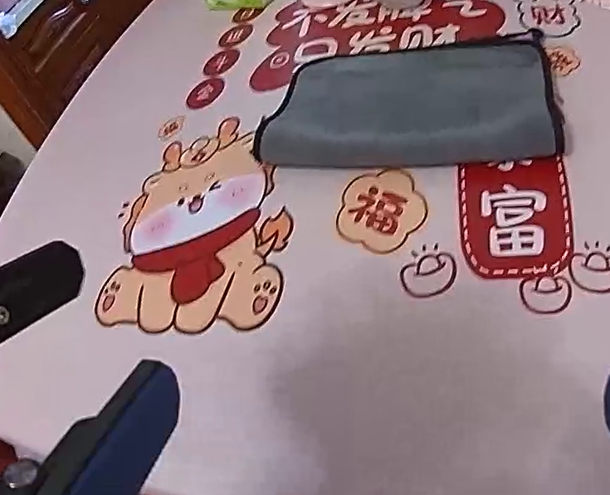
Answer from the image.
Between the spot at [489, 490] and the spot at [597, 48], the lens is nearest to the spot at [489, 490].
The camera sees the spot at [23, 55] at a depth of 1.389 m.
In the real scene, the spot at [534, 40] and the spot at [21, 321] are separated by 0.536 m, point to point.
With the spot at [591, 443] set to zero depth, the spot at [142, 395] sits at -0.173 m.
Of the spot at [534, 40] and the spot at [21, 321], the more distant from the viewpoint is the spot at [534, 40].
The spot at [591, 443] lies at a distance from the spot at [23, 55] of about 1.743 m.
